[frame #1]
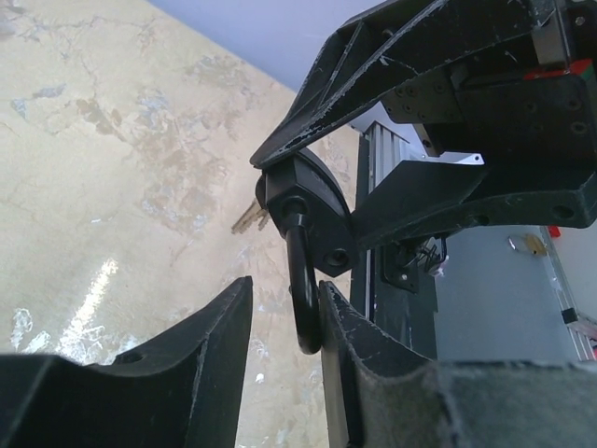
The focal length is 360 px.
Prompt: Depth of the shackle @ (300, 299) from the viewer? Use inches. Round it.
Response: 5

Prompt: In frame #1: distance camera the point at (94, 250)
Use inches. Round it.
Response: 14

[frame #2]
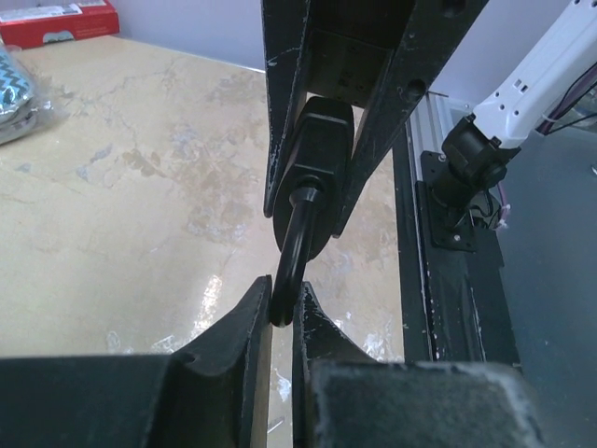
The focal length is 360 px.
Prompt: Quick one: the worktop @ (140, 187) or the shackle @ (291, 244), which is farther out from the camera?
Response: worktop

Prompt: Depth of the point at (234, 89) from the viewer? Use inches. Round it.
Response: 26

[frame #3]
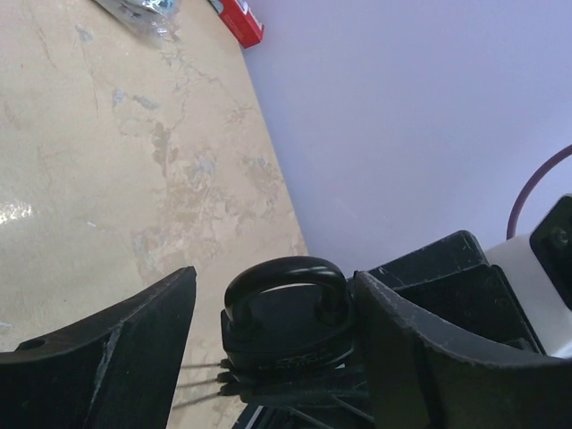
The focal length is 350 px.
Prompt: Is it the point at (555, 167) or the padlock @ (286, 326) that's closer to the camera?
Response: padlock @ (286, 326)

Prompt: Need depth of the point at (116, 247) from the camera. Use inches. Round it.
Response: 15

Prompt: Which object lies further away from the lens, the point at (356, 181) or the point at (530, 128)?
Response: point at (356, 181)

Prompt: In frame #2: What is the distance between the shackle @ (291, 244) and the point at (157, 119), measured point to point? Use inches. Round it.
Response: 21

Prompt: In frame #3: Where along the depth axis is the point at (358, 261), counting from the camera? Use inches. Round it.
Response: 30

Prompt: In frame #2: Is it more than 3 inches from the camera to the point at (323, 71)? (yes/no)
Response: Yes

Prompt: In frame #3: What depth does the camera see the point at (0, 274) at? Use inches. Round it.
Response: 11

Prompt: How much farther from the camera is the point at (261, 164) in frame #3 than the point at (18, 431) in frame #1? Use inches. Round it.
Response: 25

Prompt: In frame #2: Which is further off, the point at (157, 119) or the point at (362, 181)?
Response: point at (157, 119)

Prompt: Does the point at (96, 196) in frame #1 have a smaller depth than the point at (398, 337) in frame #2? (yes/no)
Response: Yes

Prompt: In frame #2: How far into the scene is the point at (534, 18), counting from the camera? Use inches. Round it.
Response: 25

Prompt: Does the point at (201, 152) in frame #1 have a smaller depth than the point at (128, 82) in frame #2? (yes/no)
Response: Yes

